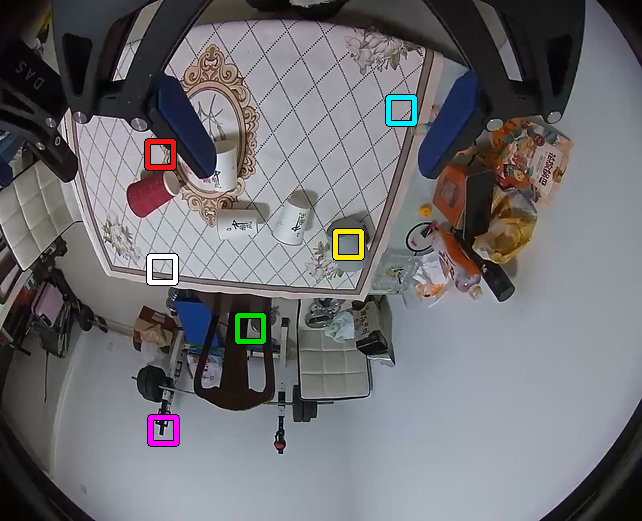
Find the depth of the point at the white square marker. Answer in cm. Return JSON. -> {"value_cm": 64.3}
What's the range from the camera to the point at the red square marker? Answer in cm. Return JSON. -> {"value_cm": 43.6}
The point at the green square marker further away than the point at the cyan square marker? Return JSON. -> {"value": true}
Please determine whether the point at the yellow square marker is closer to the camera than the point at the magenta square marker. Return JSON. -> {"value": true}
